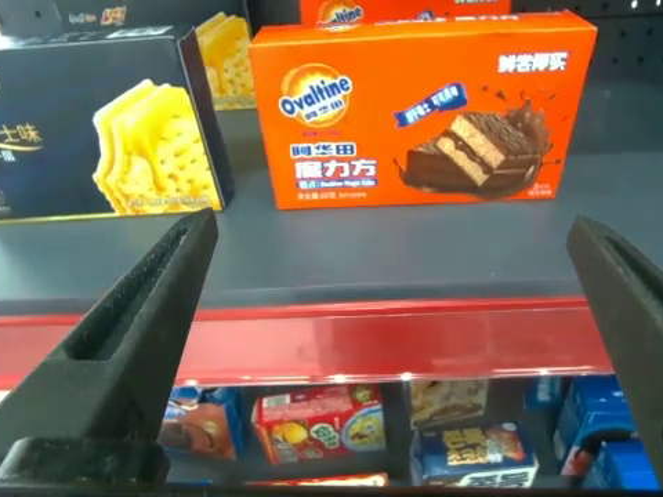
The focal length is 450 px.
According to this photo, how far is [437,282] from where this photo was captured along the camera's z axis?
0.713 feet

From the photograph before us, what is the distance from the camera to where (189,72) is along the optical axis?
0.236 m

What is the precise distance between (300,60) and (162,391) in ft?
0.589

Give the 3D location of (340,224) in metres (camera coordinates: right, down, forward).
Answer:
(0.006, -0.014, 0.263)

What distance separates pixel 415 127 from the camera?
0.242 metres

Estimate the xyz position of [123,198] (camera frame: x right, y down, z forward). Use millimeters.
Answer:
(-126, -31, 282)

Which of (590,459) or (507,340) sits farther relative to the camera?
(590,459)

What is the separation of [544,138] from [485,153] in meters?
0.033

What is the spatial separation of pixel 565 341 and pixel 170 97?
0.766 feet

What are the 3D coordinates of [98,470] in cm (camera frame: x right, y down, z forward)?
(-3.2, 3.0, 6.3)

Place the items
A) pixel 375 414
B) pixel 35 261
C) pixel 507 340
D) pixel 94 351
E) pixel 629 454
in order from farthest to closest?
pixel 375 414, pixel 629 454, pixel 35 261, pixel 507 340, pixel 94 351

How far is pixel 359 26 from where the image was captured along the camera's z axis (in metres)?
0.229

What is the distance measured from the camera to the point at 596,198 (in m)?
0.269

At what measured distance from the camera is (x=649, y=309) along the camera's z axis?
8.5 centimetres

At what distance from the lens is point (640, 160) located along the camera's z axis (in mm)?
303

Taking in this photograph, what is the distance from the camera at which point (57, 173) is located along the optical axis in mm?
274

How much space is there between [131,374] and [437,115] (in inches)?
8.01

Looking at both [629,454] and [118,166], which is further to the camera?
[629,454]

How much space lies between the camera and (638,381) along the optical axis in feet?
0.288

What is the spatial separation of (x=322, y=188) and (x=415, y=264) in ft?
0.248

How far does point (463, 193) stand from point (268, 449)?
431 mm

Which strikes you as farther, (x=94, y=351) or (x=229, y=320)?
(x=229, y=320)

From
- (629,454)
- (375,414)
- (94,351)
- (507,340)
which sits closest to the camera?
(94,351)
